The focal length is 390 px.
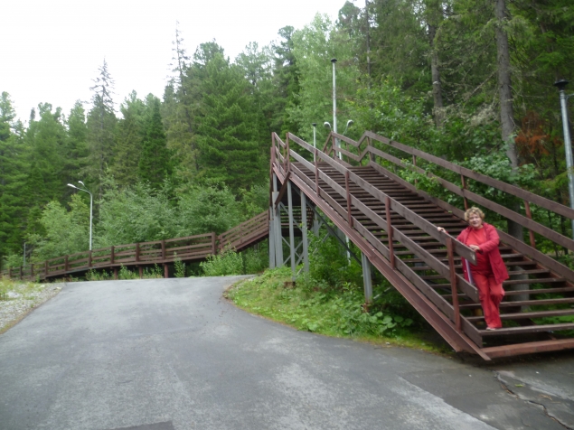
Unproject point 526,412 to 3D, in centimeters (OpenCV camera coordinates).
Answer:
(224, 185, 364)

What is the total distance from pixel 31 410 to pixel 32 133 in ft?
233

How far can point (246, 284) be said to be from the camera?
39.1 ft

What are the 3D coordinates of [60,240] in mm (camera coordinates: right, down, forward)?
(-20564, 2335, 35281)

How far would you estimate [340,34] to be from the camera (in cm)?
2703

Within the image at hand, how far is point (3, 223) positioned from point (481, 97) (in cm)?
5152

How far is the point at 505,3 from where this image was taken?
30.1 ft

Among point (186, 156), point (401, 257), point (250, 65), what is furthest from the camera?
point (250, 65)

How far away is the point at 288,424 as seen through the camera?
138 inches

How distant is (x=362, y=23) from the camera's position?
22.3 m

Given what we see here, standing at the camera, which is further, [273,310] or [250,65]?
[250,65]

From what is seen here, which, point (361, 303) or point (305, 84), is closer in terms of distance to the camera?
point (361, 303)

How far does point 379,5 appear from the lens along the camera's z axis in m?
20.1

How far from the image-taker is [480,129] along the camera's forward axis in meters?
8.80

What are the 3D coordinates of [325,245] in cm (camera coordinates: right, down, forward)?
(101, 78, 1007)

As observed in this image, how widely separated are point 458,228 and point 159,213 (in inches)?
898

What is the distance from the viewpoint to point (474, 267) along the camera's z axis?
5227 mm

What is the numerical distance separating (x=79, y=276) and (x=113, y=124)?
24616 millimetres

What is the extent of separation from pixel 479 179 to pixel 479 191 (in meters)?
0.48

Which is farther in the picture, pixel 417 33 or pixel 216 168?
pixel 216 168

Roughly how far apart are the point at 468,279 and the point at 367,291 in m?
2.21

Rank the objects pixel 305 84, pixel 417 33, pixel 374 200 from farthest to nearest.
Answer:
1. pixel 305 84
2. pixel 417 33
3. pixel 374 200

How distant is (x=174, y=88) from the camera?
42.4 meters
